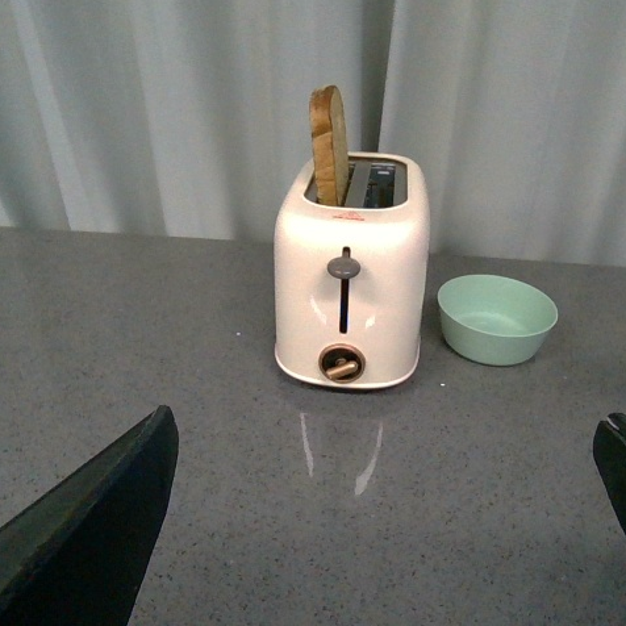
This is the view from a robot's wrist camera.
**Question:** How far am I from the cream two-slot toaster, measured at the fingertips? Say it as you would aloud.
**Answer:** Twenty-nine centimetres

